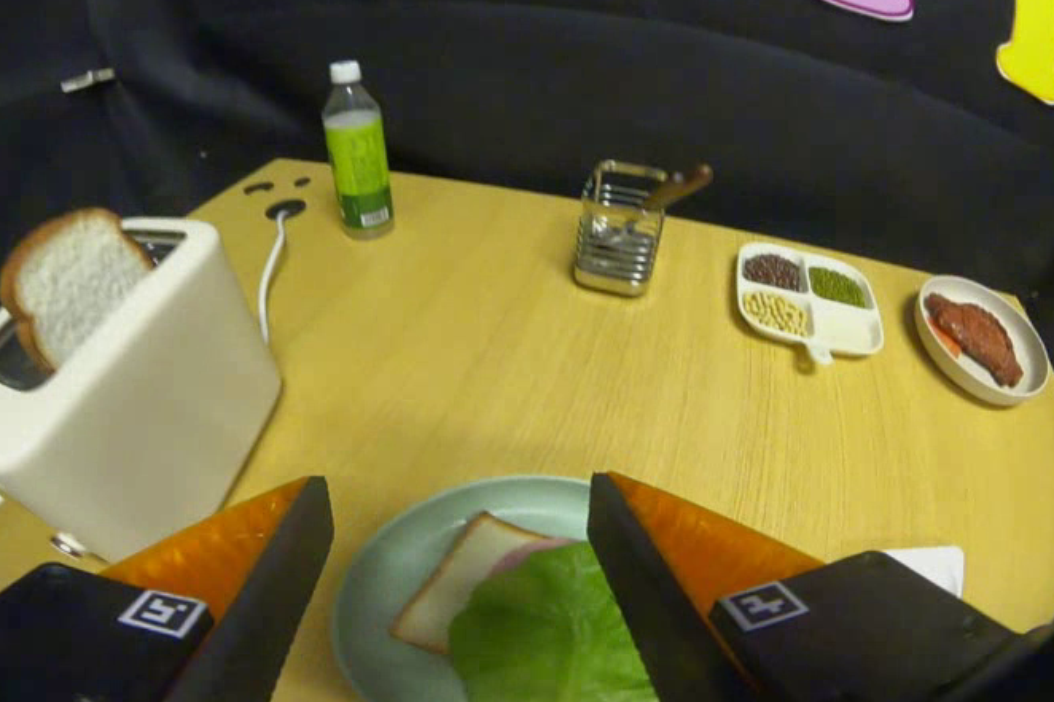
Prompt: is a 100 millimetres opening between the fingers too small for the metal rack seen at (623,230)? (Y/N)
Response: N

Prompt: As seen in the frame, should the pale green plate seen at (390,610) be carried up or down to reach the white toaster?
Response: up

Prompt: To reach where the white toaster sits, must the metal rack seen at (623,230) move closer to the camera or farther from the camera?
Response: closer

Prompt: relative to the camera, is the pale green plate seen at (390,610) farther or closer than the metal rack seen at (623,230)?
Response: closer

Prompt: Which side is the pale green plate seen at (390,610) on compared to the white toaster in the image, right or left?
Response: right

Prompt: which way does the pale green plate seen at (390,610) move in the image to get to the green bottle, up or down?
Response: up

